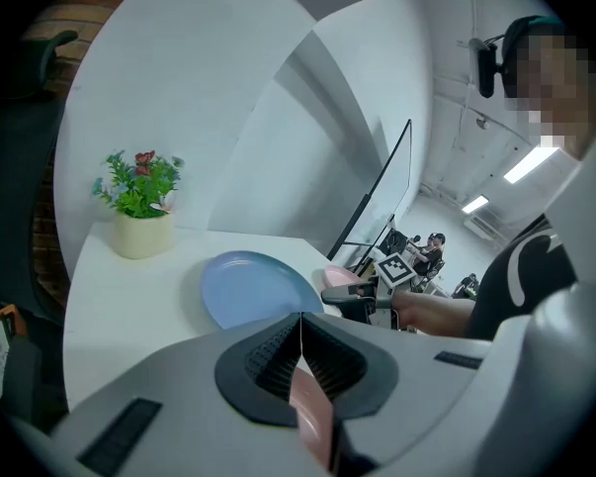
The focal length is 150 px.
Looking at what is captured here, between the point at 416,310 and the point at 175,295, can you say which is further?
the point at 416,310

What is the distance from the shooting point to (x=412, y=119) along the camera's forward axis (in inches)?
42.01

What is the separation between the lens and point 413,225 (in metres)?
4.13

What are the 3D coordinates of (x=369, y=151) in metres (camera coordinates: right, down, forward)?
(0.528, -0.647, 0.960)

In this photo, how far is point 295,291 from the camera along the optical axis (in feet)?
1.17

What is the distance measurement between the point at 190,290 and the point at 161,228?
0.13 metres

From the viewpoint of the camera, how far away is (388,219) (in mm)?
1684

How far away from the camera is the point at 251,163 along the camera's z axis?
0.58 m

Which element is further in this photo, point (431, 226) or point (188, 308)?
point (431, 226)

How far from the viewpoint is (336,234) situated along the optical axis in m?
1.58

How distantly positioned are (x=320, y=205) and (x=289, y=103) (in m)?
0.70

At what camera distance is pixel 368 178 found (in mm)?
1325

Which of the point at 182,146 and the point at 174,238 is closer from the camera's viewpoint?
the point at 182,146

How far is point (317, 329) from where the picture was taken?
8.0cm

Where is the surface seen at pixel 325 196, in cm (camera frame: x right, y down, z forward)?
(20.3, -31.0, 106.4)

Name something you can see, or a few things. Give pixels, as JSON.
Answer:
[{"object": "pink plate", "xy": [310, 413]}]

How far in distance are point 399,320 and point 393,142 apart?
1363 millimetres

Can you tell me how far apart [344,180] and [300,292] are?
101.4 centimetres
